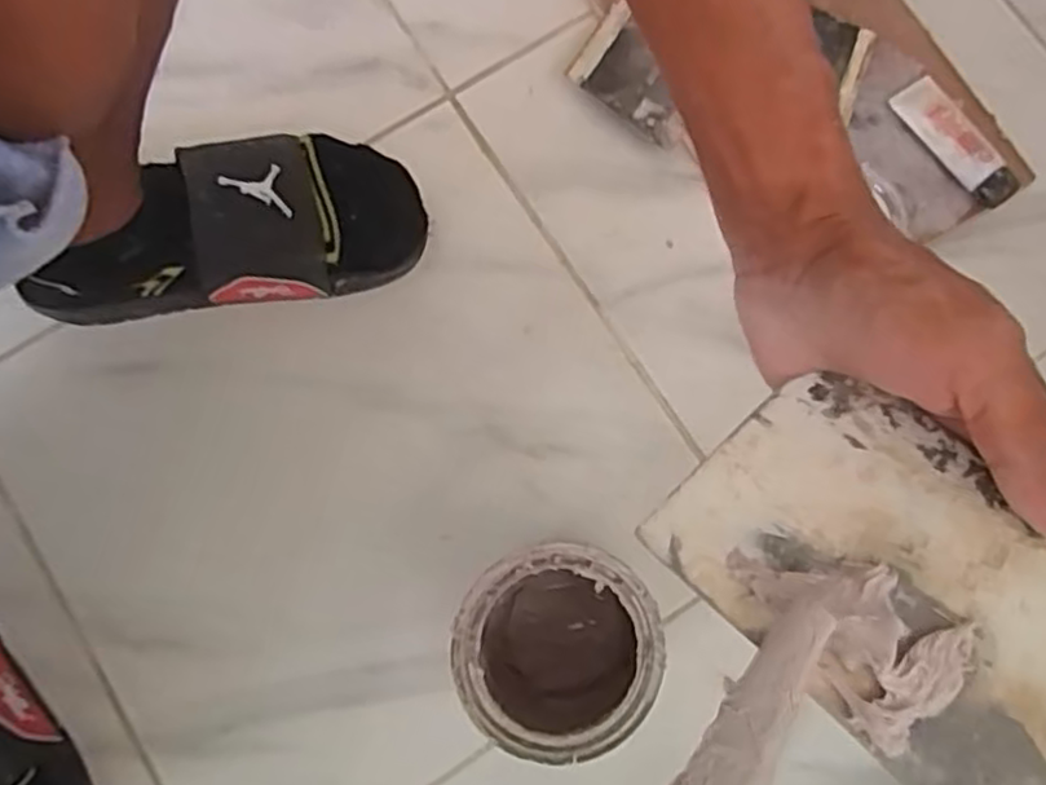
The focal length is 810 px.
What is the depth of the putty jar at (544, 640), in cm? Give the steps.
Edge pixels: (556, 542), (556, 765)
Real size ≈ 13.1 cm
Size in the image = 765 − 542 = 223 px
Depth = focal length × real size ÷ size in the image = 810 × 13.1 ÷ 223 = 47.6 cm
